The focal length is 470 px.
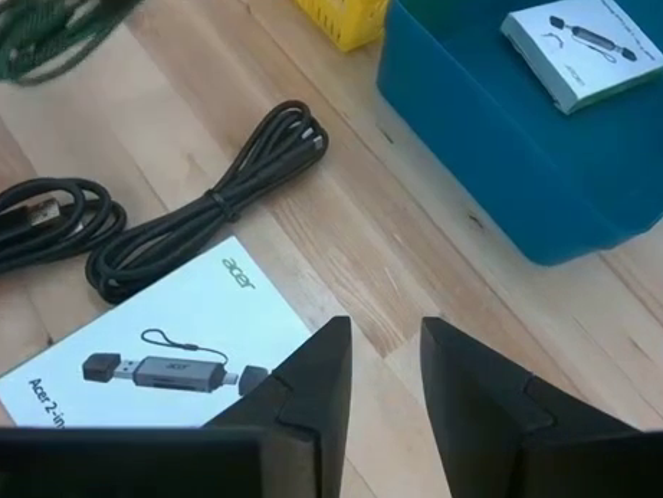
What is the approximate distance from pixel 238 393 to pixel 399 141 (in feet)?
0.596

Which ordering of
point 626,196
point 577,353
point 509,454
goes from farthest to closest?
1. point 626,196
2. point 577,353
3. point 509,454

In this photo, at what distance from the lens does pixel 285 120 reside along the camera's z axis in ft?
0.857

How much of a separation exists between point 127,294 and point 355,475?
13.4 centimetres

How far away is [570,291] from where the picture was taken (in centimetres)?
27.6

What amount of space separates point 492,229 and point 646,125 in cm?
17.8

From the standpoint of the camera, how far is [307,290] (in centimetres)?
24.5

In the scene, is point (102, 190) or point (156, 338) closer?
point (156, 338)

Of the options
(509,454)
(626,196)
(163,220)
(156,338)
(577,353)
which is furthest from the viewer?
(626,196)

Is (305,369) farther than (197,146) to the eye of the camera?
No

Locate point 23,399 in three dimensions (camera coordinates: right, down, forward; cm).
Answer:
(-12.2, 6.0, 18.6)

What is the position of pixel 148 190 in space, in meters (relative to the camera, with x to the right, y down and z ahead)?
(-0.097, -0.031, 0.251)

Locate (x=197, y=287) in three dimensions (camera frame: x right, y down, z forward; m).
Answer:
(-0.062, 0.018, 0.218)

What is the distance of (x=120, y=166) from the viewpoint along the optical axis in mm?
254

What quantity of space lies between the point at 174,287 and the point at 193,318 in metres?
0.017

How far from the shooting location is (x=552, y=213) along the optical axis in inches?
9.43

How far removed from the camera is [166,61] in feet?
0.946

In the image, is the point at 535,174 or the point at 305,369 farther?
the point at 535,174

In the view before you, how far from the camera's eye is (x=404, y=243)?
0.878 feet

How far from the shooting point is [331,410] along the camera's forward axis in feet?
0.217

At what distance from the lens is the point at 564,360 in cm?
25.7

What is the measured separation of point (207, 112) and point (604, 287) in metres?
0.263

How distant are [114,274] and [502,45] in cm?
31.5
